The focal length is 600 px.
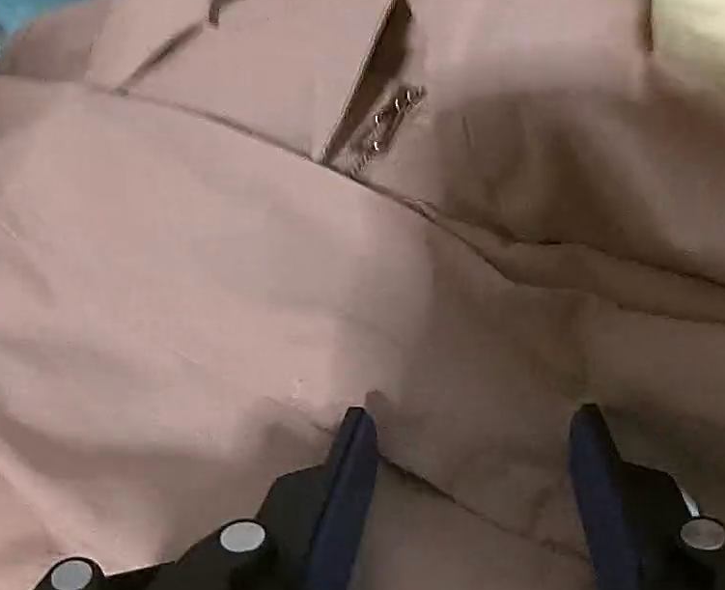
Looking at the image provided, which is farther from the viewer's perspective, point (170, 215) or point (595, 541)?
point (170, 215)

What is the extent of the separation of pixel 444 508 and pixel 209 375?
0.224 ft

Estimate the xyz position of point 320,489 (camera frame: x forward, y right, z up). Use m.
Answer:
(0.093, -0.007, -0.031)

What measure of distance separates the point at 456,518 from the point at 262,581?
0.051 meters

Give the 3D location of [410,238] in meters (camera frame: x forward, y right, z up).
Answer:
(0.145, 0.012, 0.014)

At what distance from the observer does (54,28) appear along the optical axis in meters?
0.301

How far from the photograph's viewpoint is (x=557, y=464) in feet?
0.360

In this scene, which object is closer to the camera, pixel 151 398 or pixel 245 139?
pixel 151 398

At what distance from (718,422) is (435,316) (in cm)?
6.6

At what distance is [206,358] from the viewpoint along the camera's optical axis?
15.0 centimetres

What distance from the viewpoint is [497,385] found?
12.1 cm

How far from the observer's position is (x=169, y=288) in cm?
16.2

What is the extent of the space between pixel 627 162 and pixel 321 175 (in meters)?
0.084

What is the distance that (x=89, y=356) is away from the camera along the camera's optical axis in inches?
6.23

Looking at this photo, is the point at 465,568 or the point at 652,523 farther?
the point at 465,568

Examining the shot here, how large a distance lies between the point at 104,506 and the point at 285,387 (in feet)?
0.178

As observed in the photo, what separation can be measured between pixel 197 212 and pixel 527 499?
121 millimetres

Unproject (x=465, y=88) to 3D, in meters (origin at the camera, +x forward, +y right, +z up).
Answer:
(0.138, 0.024, 0.051)

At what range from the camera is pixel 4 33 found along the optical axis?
0.512 metres

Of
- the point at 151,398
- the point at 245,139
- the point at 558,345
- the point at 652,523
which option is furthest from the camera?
the point at 245,139

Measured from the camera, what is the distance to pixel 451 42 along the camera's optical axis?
0.142m

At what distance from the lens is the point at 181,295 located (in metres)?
0.159

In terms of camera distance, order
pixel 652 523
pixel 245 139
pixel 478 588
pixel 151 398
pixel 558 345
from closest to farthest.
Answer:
pixel 652 523 → pixel 478 588 → pixel 558 345 → pixel 151 398 → pixel 245 139
